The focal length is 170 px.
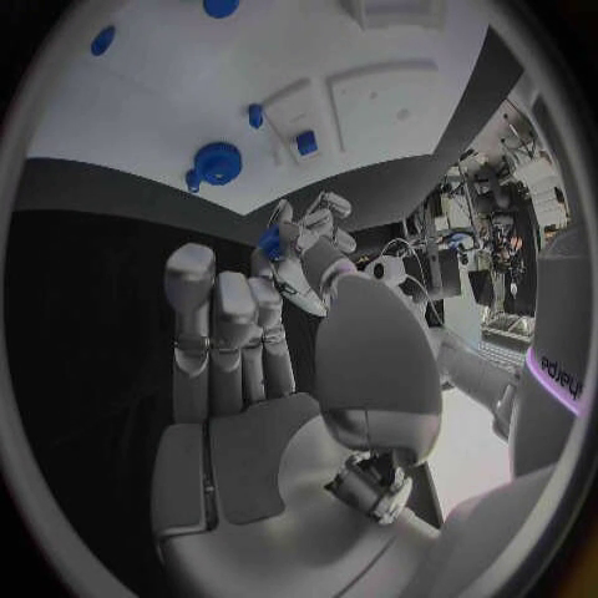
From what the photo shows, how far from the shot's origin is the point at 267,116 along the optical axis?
127 millimetres

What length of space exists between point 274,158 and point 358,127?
0.11 meters

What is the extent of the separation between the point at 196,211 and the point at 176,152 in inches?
5.86

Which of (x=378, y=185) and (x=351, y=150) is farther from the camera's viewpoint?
(x=378, y=185)

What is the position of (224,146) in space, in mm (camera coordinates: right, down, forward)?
(-77, -135, 146)

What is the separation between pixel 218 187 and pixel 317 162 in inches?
5.94

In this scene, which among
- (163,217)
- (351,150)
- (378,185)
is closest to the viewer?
(351,150)

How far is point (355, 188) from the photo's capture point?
31.6 cm

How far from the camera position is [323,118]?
0.458ft

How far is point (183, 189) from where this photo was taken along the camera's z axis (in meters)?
0.19

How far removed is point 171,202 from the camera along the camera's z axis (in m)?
0.21

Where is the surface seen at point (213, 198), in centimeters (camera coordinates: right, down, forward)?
(-13.5, -13.4, 24.2)

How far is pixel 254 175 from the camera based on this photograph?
217 mm

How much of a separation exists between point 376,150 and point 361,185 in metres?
0.11

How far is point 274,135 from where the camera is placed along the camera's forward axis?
0.15 metres

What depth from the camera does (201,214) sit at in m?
0.29

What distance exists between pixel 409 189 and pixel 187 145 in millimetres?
448

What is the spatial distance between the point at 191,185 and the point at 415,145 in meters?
0.32

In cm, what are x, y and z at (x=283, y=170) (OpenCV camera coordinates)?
(-1.7, -15.3, 22.1)

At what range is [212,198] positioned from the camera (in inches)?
9.50

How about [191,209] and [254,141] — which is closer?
[254,141]

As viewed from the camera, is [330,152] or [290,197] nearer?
[330,152]

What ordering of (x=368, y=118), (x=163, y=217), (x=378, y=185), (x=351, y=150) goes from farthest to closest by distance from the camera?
(x=378, y=185)
(x=163, y=217)
(x=351, y=150)
(x=368, y=118)
